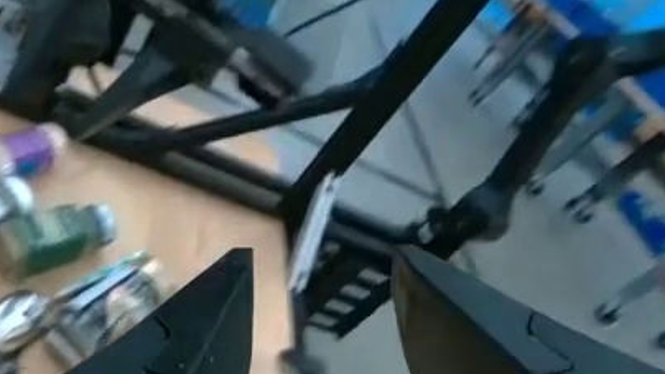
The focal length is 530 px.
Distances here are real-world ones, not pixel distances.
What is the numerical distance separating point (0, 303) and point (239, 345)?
435 mm

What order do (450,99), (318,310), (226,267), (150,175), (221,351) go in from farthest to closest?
1. (450,99)
2. (318,310)
3. (150,175)
4. (226,267)
5. (221,351)

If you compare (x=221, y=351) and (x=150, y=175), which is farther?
(x=150, y=175)

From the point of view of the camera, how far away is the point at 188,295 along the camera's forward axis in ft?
0.261

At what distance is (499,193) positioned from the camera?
2.600ft

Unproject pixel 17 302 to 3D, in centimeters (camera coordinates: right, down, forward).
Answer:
(-26.7, 9.8, 42.5)

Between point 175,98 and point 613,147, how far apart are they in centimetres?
381.7

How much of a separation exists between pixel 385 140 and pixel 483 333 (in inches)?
124.61

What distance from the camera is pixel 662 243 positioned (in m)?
3.345

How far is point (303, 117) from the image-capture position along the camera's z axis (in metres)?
0.619

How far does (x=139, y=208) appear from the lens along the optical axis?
0.593 metres

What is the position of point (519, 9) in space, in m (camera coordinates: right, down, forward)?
(1.708, -1.650, 5.095)

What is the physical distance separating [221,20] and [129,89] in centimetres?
5.6

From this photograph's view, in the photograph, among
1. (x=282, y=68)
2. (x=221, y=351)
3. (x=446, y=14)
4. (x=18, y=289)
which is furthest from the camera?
(x=446, y=14)

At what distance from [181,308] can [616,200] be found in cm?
411.9

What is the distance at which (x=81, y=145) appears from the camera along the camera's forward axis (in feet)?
1.982

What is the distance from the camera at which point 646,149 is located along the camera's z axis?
3.658m

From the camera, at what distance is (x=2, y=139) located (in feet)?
1.592

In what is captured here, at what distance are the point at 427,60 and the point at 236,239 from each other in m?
0.309

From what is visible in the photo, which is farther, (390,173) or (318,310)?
(390,173)

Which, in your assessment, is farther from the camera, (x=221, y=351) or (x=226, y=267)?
(x=226, y=267)

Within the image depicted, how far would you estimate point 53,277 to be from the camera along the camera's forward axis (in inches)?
18.45

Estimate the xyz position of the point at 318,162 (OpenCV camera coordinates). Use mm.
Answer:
(-20, -32, 680)
